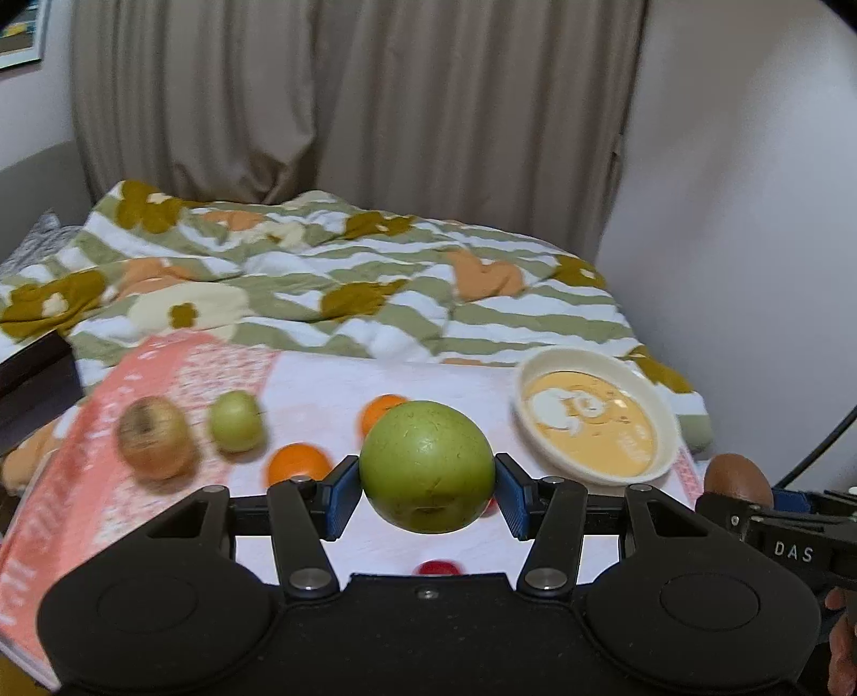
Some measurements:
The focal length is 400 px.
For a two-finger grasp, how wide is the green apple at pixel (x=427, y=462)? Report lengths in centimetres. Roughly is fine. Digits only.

5

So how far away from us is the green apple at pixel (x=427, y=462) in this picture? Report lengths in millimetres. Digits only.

128

